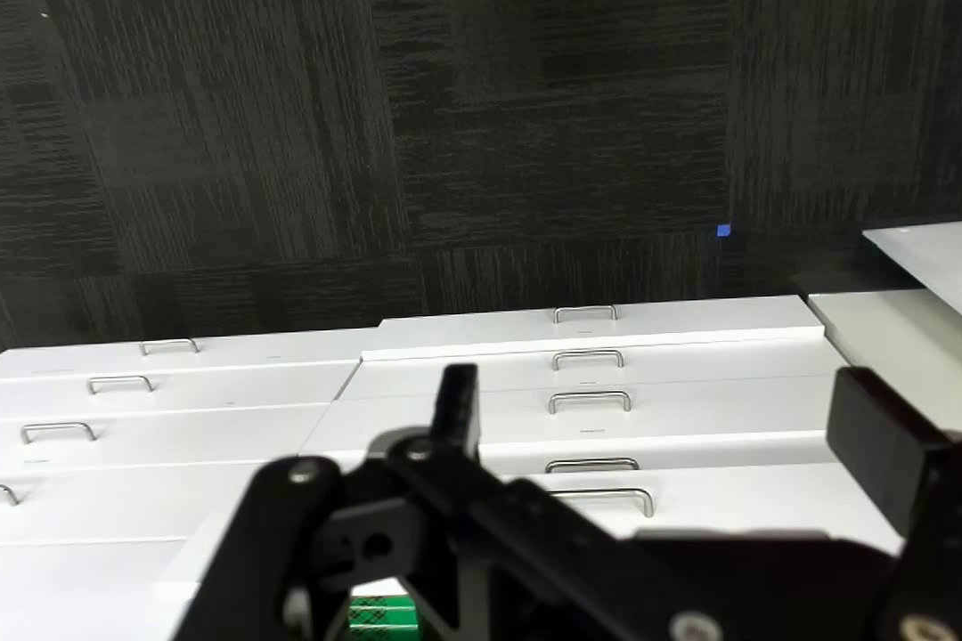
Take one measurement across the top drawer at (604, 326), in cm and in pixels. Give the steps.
Real size ≈ 77.0 cm
Opposite edges: (370, 339), (813, 315)
Size in the image = √((813 − 370)² + (339 − 315)²) = 444 px
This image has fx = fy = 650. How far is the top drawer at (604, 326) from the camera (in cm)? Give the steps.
Distance = focal length × real size ÷ size in the image = 650 × 77.0 ÷ 444 = 112.7 cm
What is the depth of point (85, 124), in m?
1.257
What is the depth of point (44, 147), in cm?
128.1
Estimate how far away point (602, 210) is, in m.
1.262
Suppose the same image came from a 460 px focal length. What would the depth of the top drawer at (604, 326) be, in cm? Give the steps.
Distance = focal length × real size ÷ size in the image = 460 × 77.0 ÷ 444 = 79.8 cm
